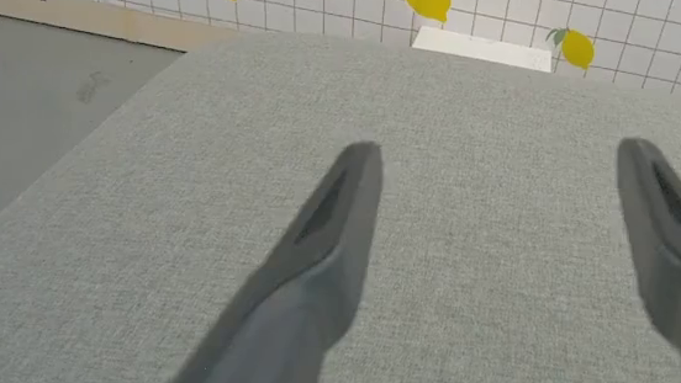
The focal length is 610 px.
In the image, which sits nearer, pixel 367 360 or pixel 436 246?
pixel 367 360

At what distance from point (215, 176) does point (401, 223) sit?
0.325 feet

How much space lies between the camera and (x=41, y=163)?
2.818 ft

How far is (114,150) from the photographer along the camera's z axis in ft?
1.151

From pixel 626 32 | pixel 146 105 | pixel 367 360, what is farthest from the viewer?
pixel 626 32

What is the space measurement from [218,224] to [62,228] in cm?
6.9

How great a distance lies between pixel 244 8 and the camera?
965 millimetres

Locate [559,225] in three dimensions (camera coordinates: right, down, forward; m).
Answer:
(0.104, 0.017, 0.283)

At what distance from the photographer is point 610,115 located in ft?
1.201

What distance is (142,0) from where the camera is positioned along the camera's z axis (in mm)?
1010

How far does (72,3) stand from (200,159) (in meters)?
0.851

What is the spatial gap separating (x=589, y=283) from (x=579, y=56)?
0.682m

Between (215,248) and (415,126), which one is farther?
(415,126)

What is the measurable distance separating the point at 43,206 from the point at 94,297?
7.6cm

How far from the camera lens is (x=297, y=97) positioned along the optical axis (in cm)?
38.0

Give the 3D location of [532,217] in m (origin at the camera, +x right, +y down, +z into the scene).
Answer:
(0.092, 0.013, 0.288)

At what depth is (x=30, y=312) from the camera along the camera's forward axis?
0.878 ft

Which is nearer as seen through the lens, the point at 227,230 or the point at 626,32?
the point at 227,230

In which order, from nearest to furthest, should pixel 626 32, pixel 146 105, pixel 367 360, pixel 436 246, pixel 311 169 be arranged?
pixel 367 360 → pixel 436 246 → pixel 311 169 → pixel 146 105 → pixel 626 32

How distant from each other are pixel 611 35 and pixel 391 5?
32.7 centimetres

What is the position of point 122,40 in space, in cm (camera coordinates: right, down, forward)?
(-35.4, -25.4, 107.6)

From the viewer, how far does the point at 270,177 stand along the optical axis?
319 mm

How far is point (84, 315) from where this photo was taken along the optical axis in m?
0.263
